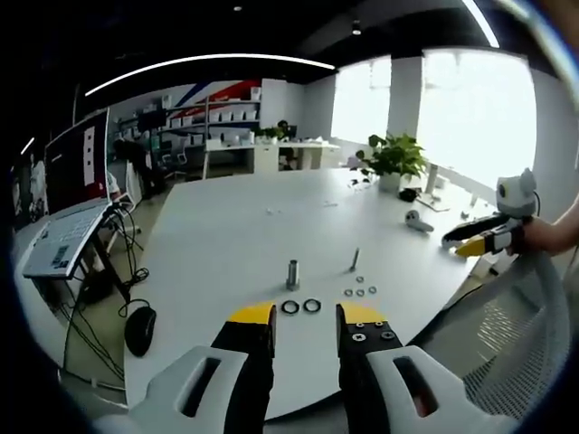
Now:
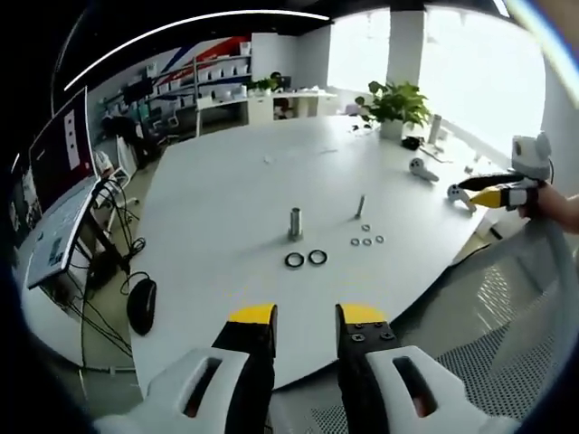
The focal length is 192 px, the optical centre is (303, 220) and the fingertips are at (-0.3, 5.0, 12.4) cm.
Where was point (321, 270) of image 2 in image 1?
[315, 318]
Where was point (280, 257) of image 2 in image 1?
[276, 303]
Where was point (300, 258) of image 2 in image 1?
[296, 306]
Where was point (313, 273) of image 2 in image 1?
[307, 320]
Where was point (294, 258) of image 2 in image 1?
[290, 305]
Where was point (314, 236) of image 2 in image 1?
[310, 286]
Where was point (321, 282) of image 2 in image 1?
[315, 329]
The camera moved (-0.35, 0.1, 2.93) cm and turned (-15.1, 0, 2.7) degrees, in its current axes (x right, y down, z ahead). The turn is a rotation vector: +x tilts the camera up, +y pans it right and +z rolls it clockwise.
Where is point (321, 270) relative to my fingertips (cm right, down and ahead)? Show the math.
Match in image 1: (315, 318)
Lens distortion: too large to triangulate
Estimated depth ~ 32.1 cm
Right of the camera ~ 3.0 cm
Down from the camera ~ 8.6 cm
Offset = (right, down, depth) - fingertips = (3.0, 8.6, 32.1) - (-0.3, 5.0, 12.4) = (3.3, 3.6, 19.7) cm
If I closed now, would that point be between the fingertips? no
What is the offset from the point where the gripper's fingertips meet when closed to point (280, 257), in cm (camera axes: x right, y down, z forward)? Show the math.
Match in image 1: (276, 303)
Lens distortion: small
Corrected for the turn = (276, 303) rotated by (15.1, 0, -2.7) degrees = (280, 249)
Parallax in y = 249 - 257 = -8 px, too small to triangulate
Estimated depth ~ 34.1 cm
Right of the camera ~ -4.3 cm
Down from the camera ~ 6.7 cm
Offset = (right, down, depth) - fingertips = (-4.3, 6.7, 34.1) - (-0.3, 5.0, 12.4) = (-4.0, 1.7, 21.7) cm
If I closed now, would that point be between the fingertips? no
